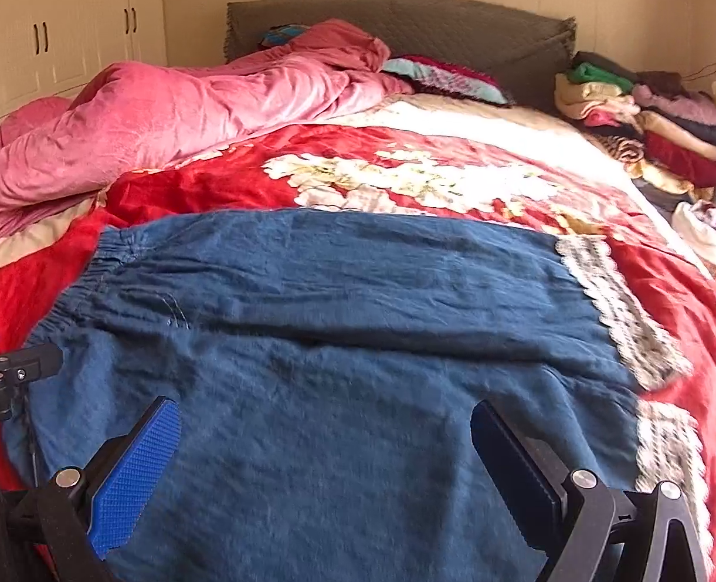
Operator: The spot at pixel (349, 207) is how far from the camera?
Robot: 0.378 metres
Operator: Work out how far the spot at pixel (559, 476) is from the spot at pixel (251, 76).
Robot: 0.929 metres
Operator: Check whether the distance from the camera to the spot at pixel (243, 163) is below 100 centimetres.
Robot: yes
